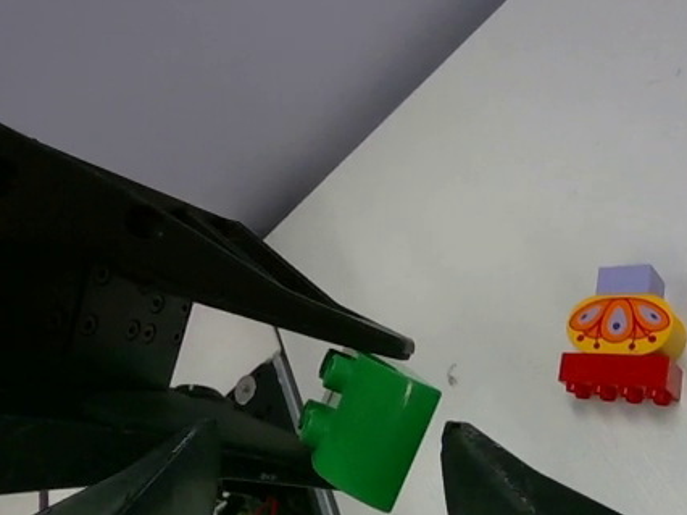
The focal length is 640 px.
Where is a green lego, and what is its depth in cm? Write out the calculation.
Location: (363, 439)
Edge pixels: (335, 485), (388, 365)
Size in pixels = sqrt((388 - 335)**2 + (485 - 365)**2) = 131 px
Real size ~ 3.2 cm
Distance = focal length * real size / size in pixels = 640 * 3.2 / 131 = 15.6 cm
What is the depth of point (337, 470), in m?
0.16
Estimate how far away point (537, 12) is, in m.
0.55
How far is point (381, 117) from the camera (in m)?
0.69
